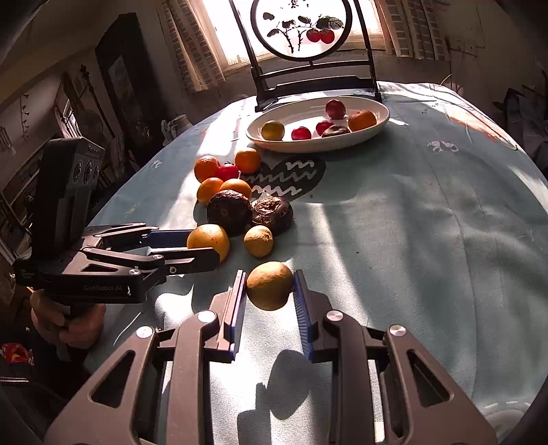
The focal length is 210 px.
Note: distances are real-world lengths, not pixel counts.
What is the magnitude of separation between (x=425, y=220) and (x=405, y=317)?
0.09 meters

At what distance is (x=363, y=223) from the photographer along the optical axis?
0.582 ft

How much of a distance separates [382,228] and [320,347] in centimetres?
13.6

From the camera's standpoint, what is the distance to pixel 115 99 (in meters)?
1.28

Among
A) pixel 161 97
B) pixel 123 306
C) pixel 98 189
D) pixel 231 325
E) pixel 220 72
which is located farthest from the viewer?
pixel 98 189

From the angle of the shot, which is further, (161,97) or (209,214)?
(161,97)

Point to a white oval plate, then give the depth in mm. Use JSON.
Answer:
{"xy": [308, 147], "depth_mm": 259}

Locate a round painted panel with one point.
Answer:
(301,30)

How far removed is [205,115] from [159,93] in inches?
19.78

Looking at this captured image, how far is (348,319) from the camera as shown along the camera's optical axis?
7.2 centimetres

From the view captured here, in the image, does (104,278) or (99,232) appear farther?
(99,232)

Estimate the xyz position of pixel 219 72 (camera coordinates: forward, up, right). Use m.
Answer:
(1.059, 0.955, -0.330)

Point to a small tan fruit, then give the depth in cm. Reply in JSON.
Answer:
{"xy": [270, 285], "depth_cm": 10.7}

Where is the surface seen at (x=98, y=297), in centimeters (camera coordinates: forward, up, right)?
(8.9, -4.5, -10.5)

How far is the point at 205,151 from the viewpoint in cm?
43.1

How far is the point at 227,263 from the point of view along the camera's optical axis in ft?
0.63

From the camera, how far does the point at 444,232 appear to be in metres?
0.14

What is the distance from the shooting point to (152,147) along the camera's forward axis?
5.118 feet

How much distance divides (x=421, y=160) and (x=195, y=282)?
296 millimetres

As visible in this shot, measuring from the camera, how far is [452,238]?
126mm
